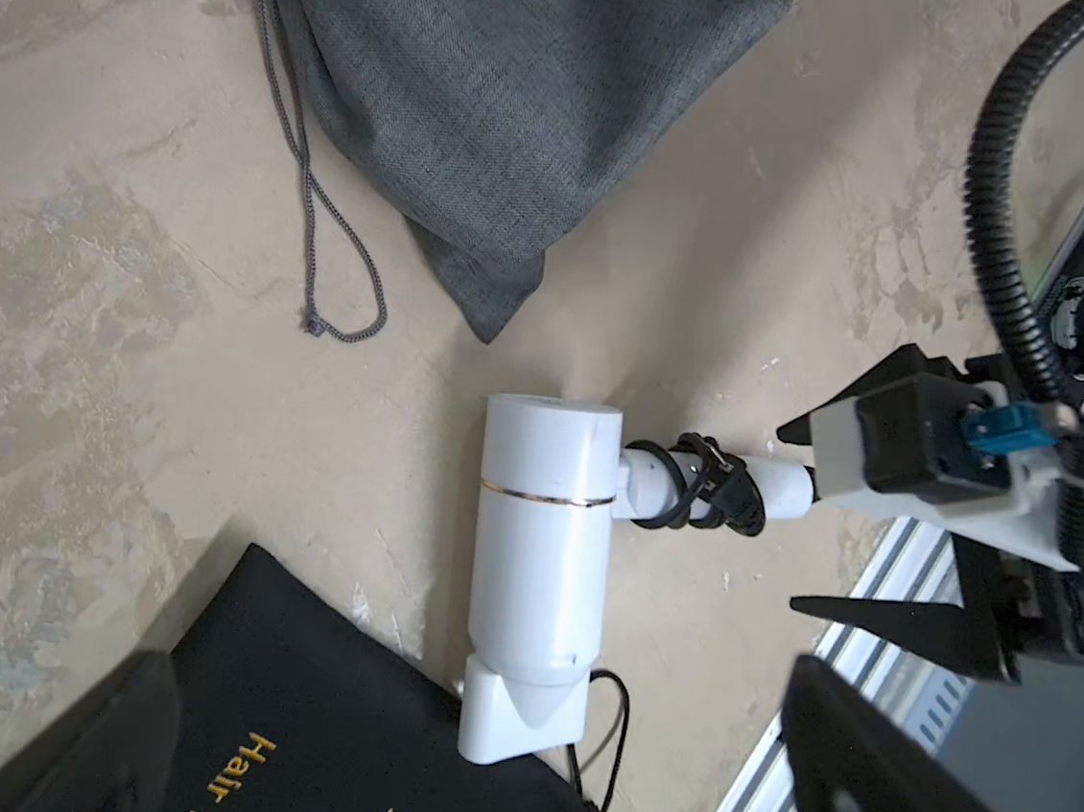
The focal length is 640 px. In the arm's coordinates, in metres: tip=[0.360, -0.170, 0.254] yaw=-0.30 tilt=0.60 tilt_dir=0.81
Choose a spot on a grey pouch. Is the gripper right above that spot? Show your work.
Grey pouch: at (498, 46)
Where the gripper would land: (345, 463)
Gap right in the image ≈ 0.057 m
Gap up in the image ≈ 0.172 m
Image right, in the arm's axes = (cos(yaw), sin(yaw)) = (cos(-0.30), sin(-0.30)) = (0.955, -0.296)
Image up, in the arm's axes = (-sin(yaw), cos(yaw)) = (0.296, 0.955)
Move = gap right · image right + gap up · image up = 0.057 · (0.955, -0.296) + 0.172 · (0.296, 0.955) = (0.105, 0.147) m
Target = tip + move = (0.360, -0.170) + (0.105, 0.147) = (0.465, -0.023) m
Length of the move = √(0.105² + 0.147²) = 0.181 m
Lined up (within 0.02 m)? 0.181 ≥ 0.02, so no
